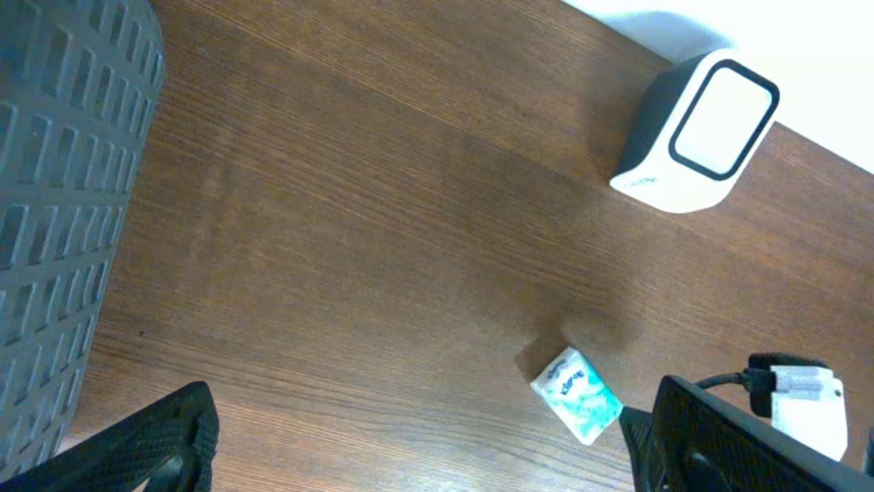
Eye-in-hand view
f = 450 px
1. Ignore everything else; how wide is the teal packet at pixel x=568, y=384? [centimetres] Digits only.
5.0
